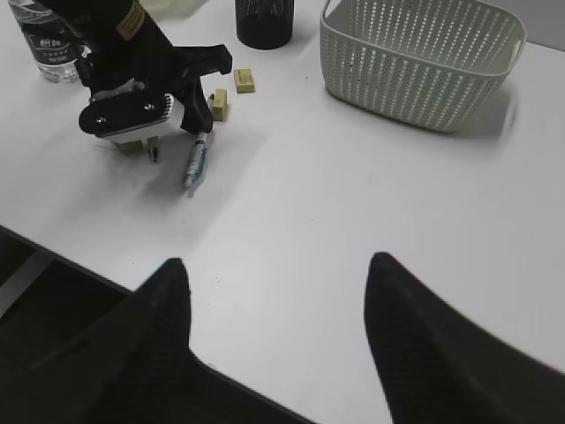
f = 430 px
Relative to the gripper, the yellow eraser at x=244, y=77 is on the left.
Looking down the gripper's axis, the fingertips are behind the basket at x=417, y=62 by 33.5 centimeters.
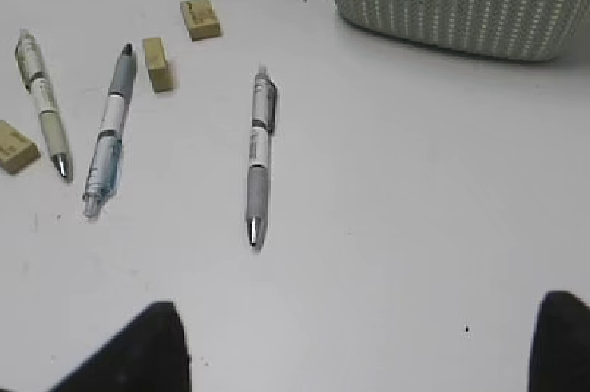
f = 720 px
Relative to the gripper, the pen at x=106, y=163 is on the left.
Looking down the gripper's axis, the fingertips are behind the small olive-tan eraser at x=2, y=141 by 31.4 centimeters.
